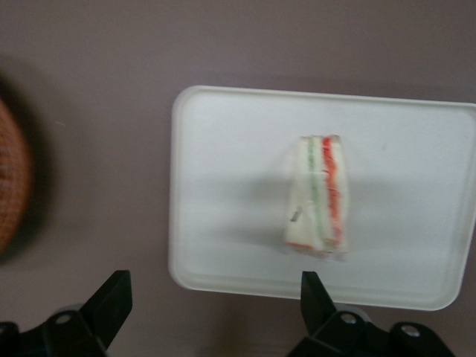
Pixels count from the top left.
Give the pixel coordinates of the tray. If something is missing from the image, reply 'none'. (223, 187)
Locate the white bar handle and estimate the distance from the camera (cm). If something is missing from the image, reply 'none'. none
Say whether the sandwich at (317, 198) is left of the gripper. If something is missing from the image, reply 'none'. No
